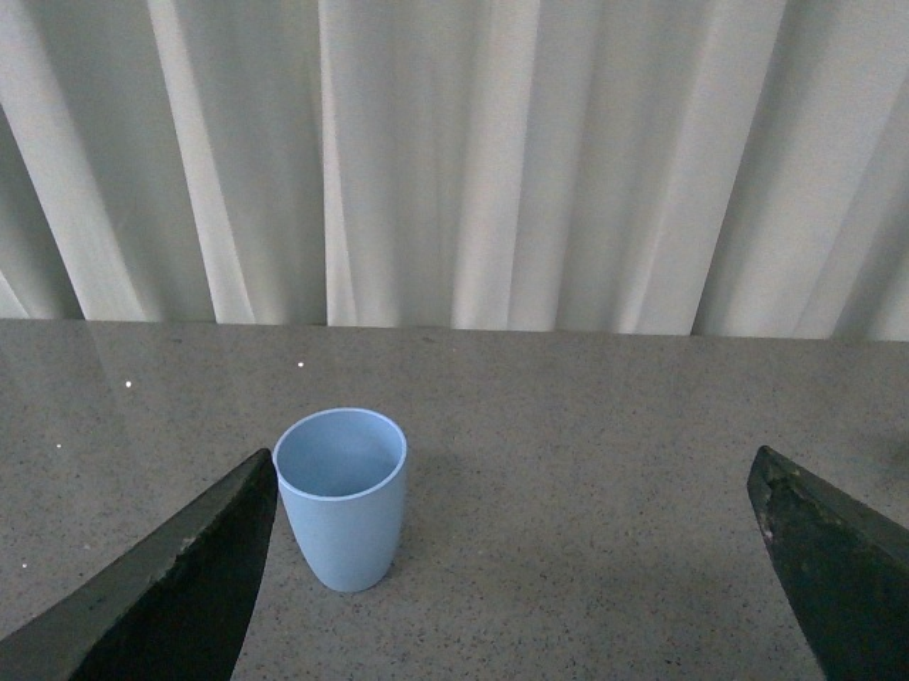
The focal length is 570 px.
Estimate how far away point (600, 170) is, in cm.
59.0
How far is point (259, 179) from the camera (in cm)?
58.7
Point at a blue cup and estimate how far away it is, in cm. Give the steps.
Location: (338, 457)
Opposite edges: (339, 409), (339, 590)
Apparent span = 590 - 409 = 181 px
Actual span ~ 11.9 cm
Depth = focal length * actual span / apparent span = 570 * 11.9 / 181 = 37.5 cm
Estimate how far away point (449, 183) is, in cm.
61.2
